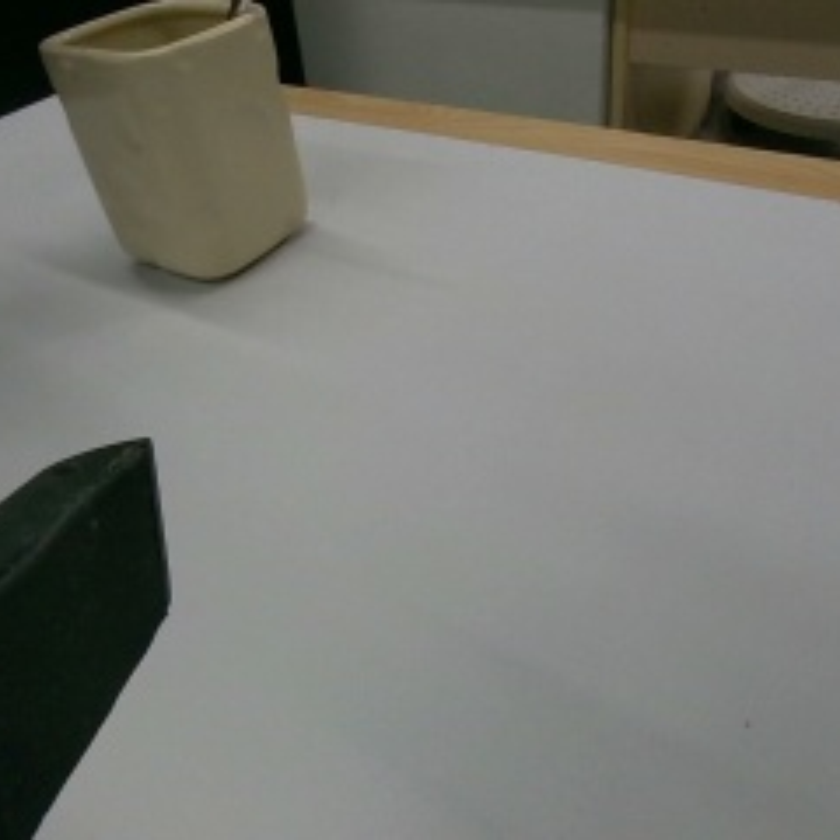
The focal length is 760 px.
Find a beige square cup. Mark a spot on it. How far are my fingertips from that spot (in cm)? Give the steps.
Where the fingertips would meet: pixel (503, 463), depth ≈ 11.2 cm
Beige square cup: pixel (162, 71), depth ≈ 30.0 cm
Forward = object depth − fingertip depth = 30.0 − 11.2 = 18.8 cm
Right of the fingertips ≈ -12.0 cm
Down from the fingertips ≈ -14.4 cm
Distance = √(forward² + right² + down²) = √(18.8² + (-12.0)² + (-14.4)²) = 26.5 cm
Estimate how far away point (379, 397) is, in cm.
29.2
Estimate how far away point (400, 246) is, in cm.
37.8
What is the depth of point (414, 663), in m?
0.21
